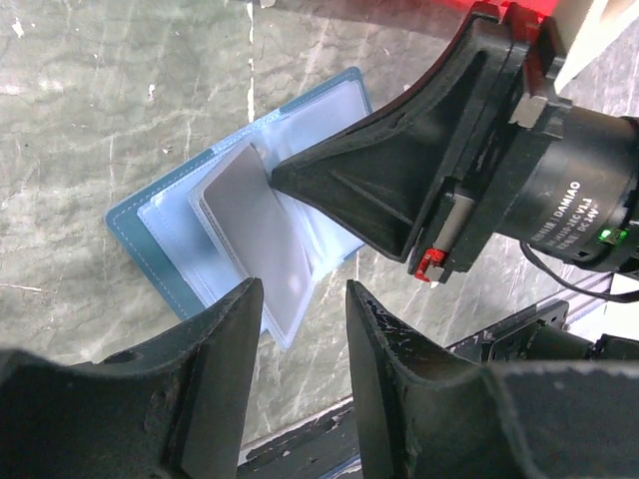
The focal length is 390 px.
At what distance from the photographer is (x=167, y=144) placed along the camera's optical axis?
177mm

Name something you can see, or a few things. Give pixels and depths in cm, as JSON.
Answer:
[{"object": "black wedge", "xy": [278, 177], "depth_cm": 19.7}, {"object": "dark grey credit card", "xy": [255, 235], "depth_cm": 19.0}, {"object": "card holder", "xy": [135, 228], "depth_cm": 17.5}]

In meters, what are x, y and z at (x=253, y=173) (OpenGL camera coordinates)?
(-0.033, 0.034, -0.196)

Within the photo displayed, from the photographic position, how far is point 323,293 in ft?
0.85

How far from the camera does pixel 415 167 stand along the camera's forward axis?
6.33 inches

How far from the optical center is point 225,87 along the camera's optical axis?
187 millimetres

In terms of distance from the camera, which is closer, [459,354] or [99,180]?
[99,180]

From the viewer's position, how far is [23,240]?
0.15m

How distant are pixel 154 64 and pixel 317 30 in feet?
0.30

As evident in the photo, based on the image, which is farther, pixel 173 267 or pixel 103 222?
pixel 173 267

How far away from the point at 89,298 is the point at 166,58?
0.365 ft

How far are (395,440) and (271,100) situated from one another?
0.18m

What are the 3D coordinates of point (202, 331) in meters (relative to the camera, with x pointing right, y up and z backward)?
(-0.028, -0.022, -0.094)

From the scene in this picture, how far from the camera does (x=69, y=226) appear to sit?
0.529ft

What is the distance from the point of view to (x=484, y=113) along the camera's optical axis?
129 millimetres

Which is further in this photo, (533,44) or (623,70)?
(623,70)

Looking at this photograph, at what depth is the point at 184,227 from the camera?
7.34 inches

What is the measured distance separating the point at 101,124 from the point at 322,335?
0.593ft
